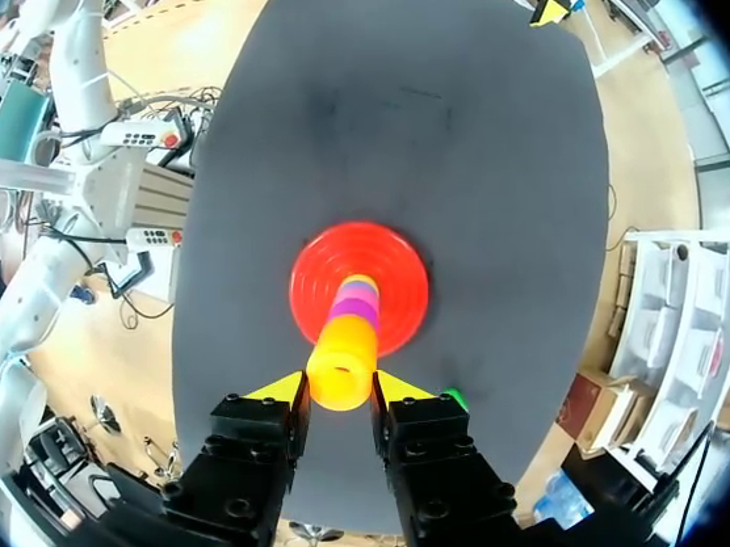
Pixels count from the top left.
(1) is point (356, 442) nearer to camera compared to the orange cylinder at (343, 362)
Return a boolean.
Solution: False
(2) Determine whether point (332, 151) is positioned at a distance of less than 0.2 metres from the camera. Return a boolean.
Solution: False
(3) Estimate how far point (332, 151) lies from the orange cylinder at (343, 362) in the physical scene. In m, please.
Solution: 0.283
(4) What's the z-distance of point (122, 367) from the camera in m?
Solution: 1.197
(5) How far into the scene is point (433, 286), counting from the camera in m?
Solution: 0.346
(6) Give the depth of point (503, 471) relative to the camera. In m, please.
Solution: 0.372
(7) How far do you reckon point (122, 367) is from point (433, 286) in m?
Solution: 1.937
